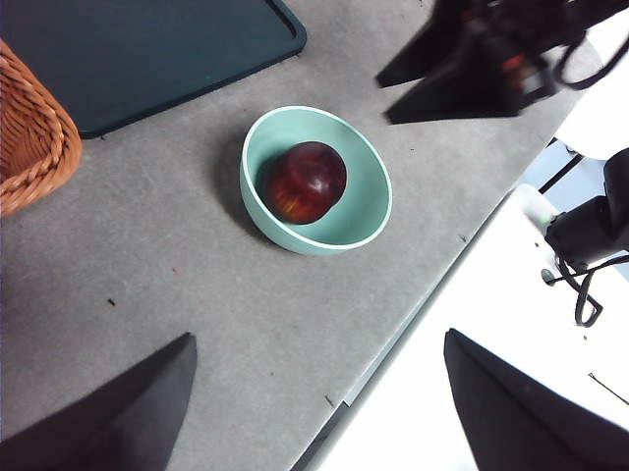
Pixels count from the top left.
lateral/vertical alignment correction for the wicker basket at (30,147)
[cm]
16.7 cm left, 2.9 cm up
On which side, left or right, of the fingers is the bowl at (366,200)?
right
How far must I push the gripper forward so the fingertips line up with the dark flat tray at (147,50) (cm)?
29.2 cm
Which way, and how far, should the hand shift sideways to be centered on the dark flat tray at (147,50) (cm)?
14.3 cm left
The dark flat tray at (147,50): does the gripper go up or down in its camera picture to point straight at it?
up
